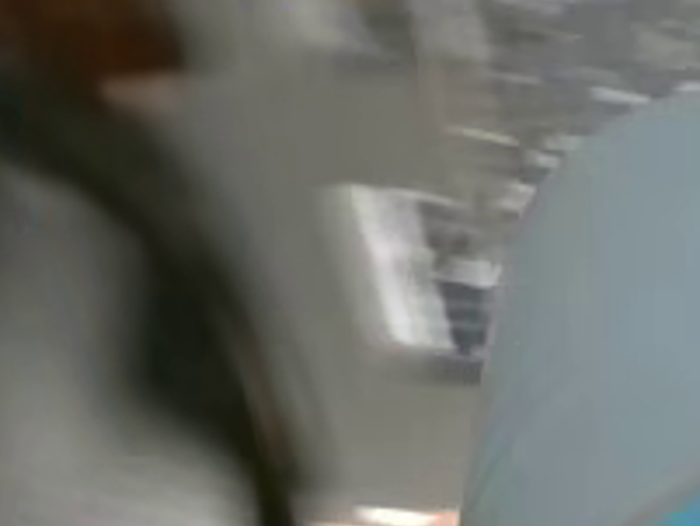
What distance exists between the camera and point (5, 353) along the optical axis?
11.34 inches

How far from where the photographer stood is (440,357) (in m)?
0.333

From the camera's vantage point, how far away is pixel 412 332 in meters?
0.332

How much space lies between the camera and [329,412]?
0.361m

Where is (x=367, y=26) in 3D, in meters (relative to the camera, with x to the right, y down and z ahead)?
(0.005, -0.062, 0.292)

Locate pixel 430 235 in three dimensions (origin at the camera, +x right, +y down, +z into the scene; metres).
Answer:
(0.023, -0.008, 0.313)

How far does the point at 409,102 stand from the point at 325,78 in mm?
25

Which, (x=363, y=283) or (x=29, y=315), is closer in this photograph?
(x=29, y=315)

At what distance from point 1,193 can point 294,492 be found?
137 mm

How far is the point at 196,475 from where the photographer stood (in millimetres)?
341

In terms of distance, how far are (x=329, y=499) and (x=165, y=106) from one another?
13.6cm

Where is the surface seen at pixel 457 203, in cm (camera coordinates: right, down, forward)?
(3.0, -1.6, 30.5)

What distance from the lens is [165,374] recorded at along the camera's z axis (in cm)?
32.9

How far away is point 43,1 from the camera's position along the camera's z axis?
0.296 meters

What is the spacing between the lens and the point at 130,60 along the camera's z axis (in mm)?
318

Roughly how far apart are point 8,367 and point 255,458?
0.095 m

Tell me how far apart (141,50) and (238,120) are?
3.3 centimetres

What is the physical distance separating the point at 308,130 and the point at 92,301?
73mm

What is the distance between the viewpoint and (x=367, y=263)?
32.7 centimetres
